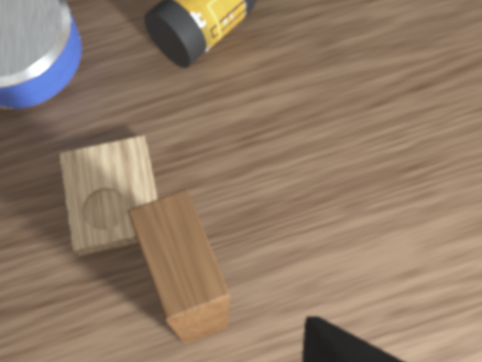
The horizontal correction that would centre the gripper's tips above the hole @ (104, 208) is 4.0 in.
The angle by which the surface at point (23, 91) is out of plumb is 0 degrees.
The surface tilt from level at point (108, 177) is 0 degrees.
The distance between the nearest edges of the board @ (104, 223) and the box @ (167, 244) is 0.7 in.
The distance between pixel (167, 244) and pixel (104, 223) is 4.7 in.
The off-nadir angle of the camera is 22 degrees.
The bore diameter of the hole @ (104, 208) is 1.0 in.
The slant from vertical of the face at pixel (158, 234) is 90 degrees.
